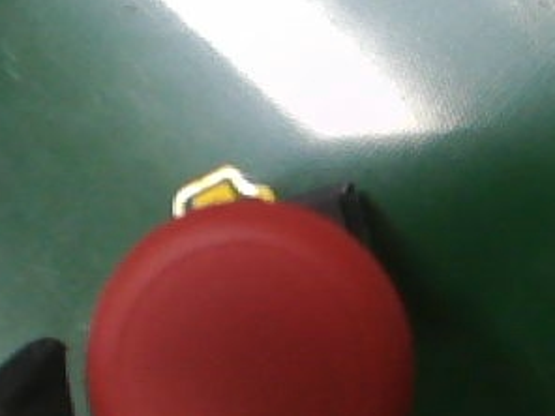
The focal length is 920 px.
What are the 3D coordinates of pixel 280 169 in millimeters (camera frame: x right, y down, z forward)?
(1, -7, 178)

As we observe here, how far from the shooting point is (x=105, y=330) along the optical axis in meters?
0.10

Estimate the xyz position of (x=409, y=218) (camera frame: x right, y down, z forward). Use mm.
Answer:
(25, 2, 175)

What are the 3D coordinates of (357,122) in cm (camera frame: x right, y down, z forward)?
(1.5, -1.6, 17.6)

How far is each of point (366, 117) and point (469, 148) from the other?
0.02m

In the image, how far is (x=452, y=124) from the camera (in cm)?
17.4

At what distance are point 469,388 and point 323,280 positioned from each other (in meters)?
0.09

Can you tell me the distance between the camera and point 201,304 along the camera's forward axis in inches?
3.80

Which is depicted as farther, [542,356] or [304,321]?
[542,356]

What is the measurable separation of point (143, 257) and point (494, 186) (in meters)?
0.09

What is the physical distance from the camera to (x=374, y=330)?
0.10 meters

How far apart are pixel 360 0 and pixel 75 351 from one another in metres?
0.09

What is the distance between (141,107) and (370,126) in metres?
0.04

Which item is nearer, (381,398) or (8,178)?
(381,398)

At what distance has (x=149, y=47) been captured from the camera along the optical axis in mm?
180

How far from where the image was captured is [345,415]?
3.74 inches

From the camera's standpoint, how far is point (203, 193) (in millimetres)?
180

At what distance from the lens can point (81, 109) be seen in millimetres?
182

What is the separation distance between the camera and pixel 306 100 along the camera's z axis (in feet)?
0.58

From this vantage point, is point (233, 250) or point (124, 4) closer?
point (233, 250)

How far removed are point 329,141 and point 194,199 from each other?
28 mm
